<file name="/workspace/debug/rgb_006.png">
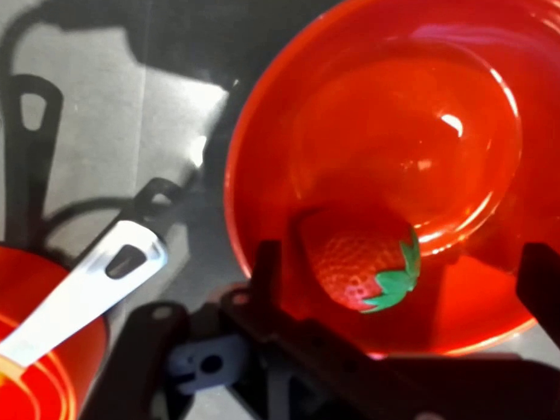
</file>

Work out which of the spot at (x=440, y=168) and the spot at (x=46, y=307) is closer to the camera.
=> The spot at (x=46, y=307).
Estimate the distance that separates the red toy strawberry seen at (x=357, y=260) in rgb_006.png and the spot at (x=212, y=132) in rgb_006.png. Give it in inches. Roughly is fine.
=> 3 inches.
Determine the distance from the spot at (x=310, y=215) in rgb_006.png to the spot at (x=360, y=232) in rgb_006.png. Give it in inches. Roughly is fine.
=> 1 inch.
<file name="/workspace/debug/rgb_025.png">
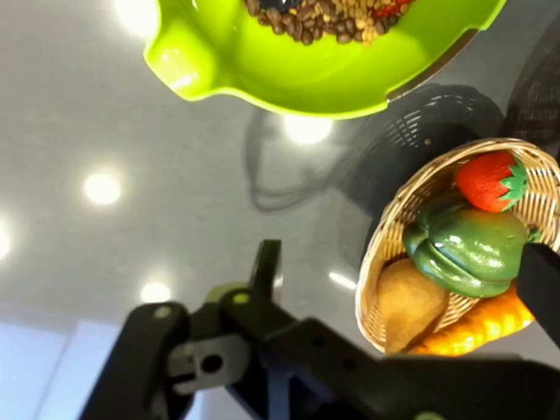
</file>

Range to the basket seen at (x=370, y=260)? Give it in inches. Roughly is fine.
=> 14 inches.
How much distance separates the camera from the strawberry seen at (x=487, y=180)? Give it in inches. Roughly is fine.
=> 12 inches.
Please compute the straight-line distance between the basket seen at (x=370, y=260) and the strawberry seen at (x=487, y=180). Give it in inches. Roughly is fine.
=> 4 inches.
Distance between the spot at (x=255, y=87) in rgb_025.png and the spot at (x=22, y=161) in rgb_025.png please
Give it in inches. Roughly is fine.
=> 8 inches.
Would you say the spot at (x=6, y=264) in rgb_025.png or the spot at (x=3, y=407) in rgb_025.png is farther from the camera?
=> The spot at (x=3, y=407) in rgb_025.png.
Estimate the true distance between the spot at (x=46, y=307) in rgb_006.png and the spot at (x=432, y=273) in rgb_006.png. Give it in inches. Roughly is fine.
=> 6 inches.
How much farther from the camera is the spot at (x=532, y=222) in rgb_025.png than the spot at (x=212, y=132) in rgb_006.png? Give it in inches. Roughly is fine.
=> 7 inches.
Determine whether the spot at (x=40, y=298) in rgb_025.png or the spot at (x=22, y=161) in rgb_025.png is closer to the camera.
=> The spot at (x=22, y=161) in rgb_025.png.
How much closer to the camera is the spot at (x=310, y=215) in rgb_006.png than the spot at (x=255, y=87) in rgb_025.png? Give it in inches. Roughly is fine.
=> 3 inches.
